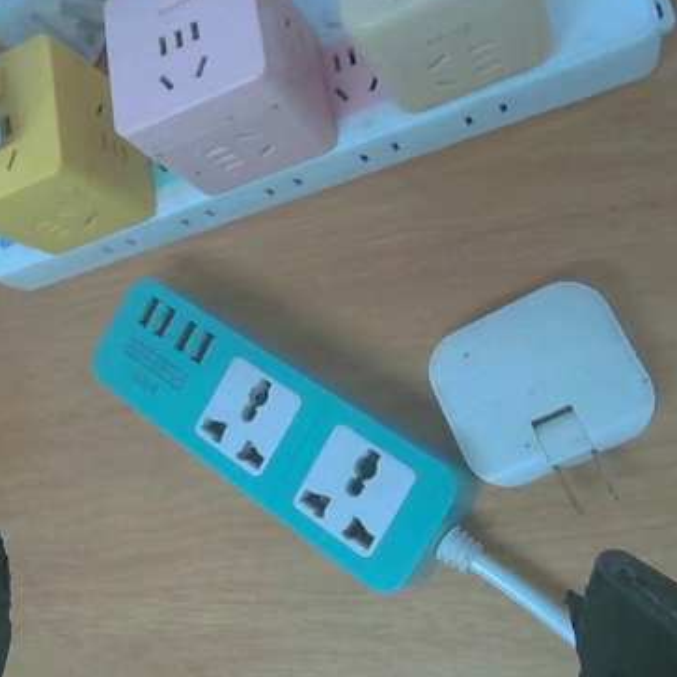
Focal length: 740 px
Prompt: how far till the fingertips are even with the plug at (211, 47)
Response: Around 0.182 meters

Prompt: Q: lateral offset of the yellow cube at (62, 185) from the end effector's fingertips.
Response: Left: 0.085 meters

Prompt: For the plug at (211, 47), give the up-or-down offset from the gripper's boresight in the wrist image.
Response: Up: 0.051 meters

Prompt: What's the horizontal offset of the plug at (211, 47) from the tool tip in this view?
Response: Left: 0.027 meters

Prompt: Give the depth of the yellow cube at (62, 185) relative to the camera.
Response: Around 0.270 meters

